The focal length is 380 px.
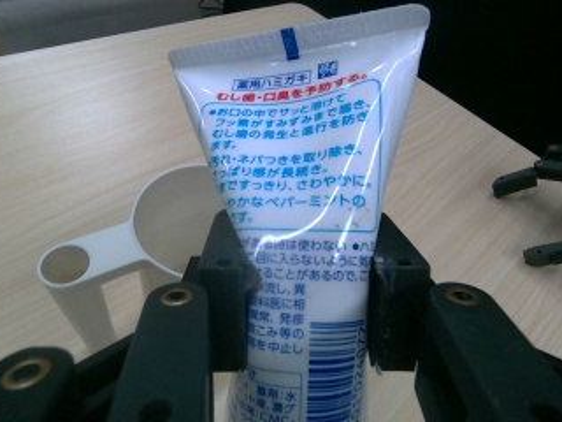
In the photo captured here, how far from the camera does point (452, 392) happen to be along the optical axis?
6.7 centimetres

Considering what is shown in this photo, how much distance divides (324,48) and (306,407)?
3.12 inches

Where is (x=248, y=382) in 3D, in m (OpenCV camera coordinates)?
(-0.007, 0.038, 0.085)

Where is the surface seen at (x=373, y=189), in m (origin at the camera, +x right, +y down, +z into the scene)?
(0.020, -0.005, 0.083)

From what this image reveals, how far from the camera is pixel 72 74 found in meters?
0.390

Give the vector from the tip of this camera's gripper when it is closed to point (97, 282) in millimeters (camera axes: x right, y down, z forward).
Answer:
(-85, 24, 50)

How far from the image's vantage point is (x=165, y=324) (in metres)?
0.063

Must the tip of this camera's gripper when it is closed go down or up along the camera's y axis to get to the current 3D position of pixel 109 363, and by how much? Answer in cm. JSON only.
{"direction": "down", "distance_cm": 2.0}

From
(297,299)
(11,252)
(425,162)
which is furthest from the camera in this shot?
(425,162)

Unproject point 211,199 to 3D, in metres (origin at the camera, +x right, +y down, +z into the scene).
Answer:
(-0.044, -0.007, 0.238)

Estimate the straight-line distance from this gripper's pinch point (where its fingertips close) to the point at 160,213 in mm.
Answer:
129

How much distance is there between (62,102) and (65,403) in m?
0.381

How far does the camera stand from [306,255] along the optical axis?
3.19 inches

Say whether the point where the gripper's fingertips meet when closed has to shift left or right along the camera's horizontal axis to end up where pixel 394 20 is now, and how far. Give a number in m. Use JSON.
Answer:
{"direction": "right", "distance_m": 0.022}

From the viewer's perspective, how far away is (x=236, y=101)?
8.8cm

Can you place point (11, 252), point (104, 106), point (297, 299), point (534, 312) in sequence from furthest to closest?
1. point (104, 106)
2. point (534, 312)
3. point (11, 252)
4. point (297, 299)

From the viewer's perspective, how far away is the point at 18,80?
36.8cm

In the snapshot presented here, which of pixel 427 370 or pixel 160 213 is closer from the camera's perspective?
pixel 427 370

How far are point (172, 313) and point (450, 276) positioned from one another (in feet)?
1.036

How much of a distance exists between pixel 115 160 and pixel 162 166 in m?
0.041

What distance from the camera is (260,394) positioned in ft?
0.273

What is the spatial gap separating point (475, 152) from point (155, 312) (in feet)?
1.565

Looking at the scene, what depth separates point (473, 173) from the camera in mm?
435

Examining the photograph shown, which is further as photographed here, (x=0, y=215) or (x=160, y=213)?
(x=0, y=215)

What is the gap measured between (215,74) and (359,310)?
0.063 metres

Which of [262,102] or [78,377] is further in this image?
[262,102]

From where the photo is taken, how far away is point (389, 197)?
0.379 m
